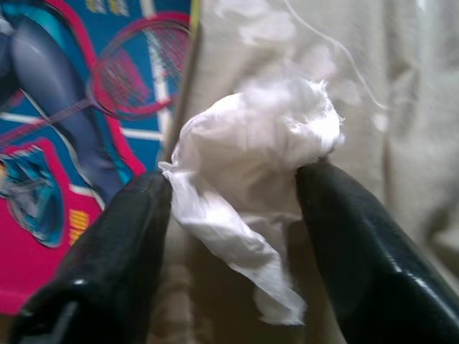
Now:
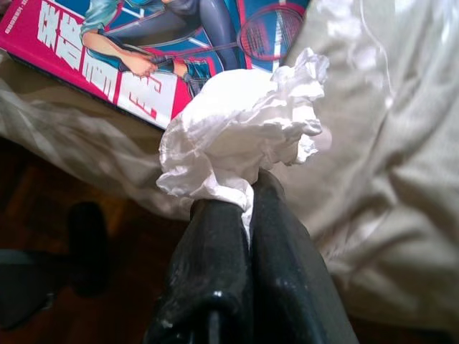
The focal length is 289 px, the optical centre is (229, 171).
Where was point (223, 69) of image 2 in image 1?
[72, 151]
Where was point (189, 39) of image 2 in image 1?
[4, 116]
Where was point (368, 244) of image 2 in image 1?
out of view
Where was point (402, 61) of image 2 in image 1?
[376, 53]
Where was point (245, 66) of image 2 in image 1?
[110, 134]
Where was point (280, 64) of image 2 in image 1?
[174, 113]
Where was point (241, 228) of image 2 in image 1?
on the gripper
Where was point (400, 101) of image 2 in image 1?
[399, 114]
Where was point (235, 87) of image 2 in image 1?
moved
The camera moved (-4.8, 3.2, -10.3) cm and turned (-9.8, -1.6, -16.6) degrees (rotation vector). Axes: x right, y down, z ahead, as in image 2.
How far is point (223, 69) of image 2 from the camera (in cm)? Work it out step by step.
Same point in image 1: (72, 151)
Lens distortion: small
Corrected for the turn = (72, 151) rotated by (9.8, 1.6, 16.6) degrees = (96, 57)
Parallax in x = 96 - 223 = -127 px
Pixels from centre = 96 - 229 = -133 px
Depth = (focal length * move right - pixels from centre * move ahead) / parallax = (289 * (-4.8) - (-133) * (-10.3)) / (-127) = (-1387.2 - 1369.9) / (-127) = -2757.1 / (-127) = 21.7 cm
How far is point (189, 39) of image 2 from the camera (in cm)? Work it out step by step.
Same point in image 1: (4, 116)
Lens distortion: small
Corrected for the turn = (4, 116) rotated by (9.8, 1.6, 16.6) degrees = (35, -1)
Parallax in x = 35 - 189 = -154 px
Pixels from centre = 35 - 229 = -194 px
Depth = (focal length * move right - pixels from centre * move ahead) / parallax = (289 * (-4.8) - (-194) * (-10.3)) / (-154) = (-1387.2 - 1998.2) / (-154) = -3385.4 / (-154) = 22.0 cm
